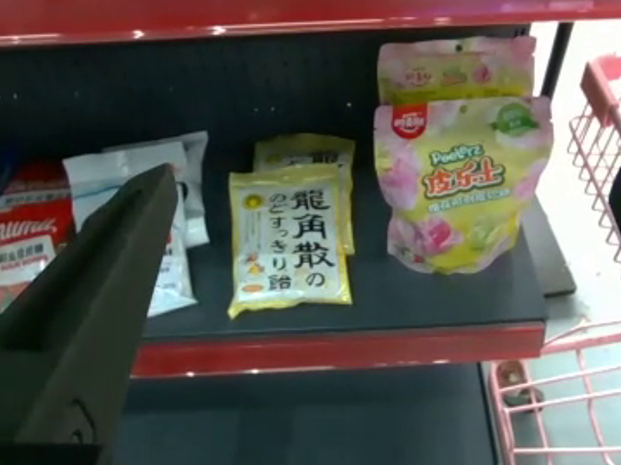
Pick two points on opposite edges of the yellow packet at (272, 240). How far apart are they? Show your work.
True span ≈ 12.1 cm
Edges: (232, 244), (337, 234)
Span in the image = √((337 − 232)² + (244 − 234)²) = 105 px
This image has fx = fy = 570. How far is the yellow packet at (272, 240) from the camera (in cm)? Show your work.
Distance = focal length × true span / span in the image = 570 × 12.1 / 105 = 65.7 cm
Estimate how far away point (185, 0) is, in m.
0.280
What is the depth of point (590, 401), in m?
1.063
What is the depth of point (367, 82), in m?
0.724
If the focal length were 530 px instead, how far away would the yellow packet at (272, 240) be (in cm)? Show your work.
Distance = focal length × true span / span in the image = 530 × 12.1 / 105 = 61.1 cm
